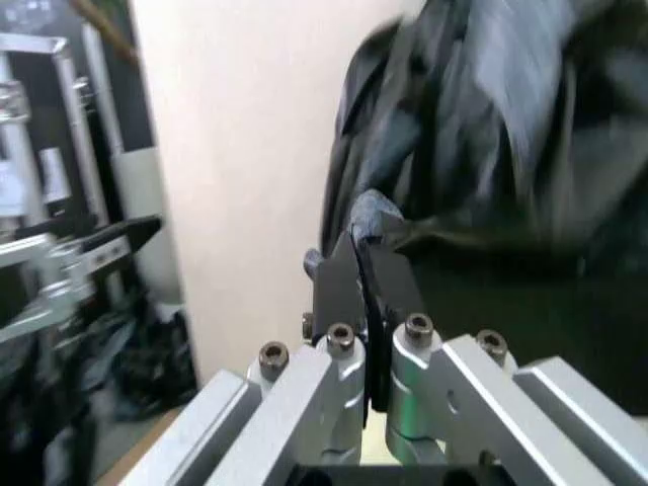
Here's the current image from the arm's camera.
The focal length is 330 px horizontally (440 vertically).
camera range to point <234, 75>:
558 mm.
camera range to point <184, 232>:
707 mm.
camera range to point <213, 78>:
581 mm.
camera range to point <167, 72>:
627 mm.
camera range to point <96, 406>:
884 mm.
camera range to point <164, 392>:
857 mm.
